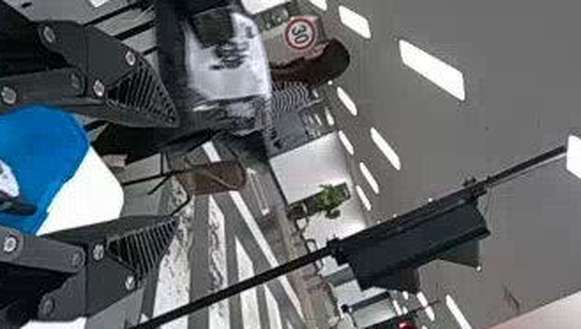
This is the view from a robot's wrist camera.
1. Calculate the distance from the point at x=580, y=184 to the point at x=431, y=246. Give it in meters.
1.449 meters
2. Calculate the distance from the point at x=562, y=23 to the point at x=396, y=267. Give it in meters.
1.718 meters
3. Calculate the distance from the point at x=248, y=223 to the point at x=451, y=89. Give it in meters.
3.688 meters
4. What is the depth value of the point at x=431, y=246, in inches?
74.0 inches
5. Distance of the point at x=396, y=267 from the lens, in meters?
1.875 meters
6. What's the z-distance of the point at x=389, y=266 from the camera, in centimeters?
187.7 centimeters
